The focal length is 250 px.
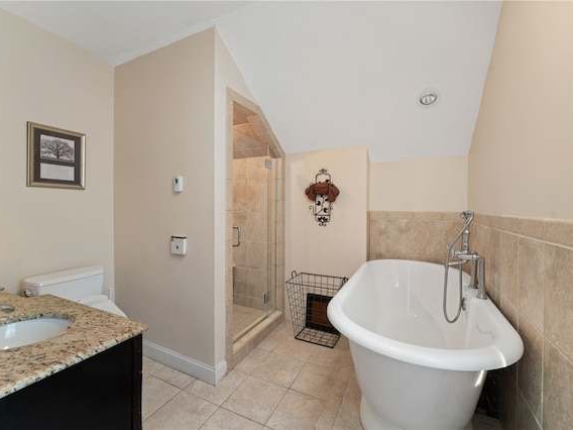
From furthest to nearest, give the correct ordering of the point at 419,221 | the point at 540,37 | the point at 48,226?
1. the point at 419,221
2. the point at 48,226
3. the point at 540,37

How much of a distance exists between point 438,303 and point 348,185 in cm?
127

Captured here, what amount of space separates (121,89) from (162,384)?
2.41 m

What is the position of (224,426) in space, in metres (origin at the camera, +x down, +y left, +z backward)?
(1.19, 0.35, -1.43)

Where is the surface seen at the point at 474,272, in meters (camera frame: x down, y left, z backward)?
(0.38, -1.24, -1.68)

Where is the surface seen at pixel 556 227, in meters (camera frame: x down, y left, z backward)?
(0.05, -0.99, -0.93)

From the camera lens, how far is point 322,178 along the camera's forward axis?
2592 mm

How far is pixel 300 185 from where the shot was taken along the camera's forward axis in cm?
270

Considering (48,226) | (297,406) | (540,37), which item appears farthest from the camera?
(48,226)

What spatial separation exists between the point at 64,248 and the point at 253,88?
201 cm

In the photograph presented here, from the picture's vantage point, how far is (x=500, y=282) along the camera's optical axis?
145cm

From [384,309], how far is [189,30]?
2.72 meters

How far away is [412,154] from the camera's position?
2408 millimetres

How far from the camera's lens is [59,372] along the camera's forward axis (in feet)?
2.30

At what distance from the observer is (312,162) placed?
8.64 ft

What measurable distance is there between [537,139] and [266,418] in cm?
196

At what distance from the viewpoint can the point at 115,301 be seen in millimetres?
2276

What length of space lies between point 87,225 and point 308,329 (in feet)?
7.32

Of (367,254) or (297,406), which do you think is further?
(367,254)

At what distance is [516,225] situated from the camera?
4.14 ft

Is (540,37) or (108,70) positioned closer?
(540,37)

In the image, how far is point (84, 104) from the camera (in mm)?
2075

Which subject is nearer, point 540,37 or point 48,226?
point 540,37
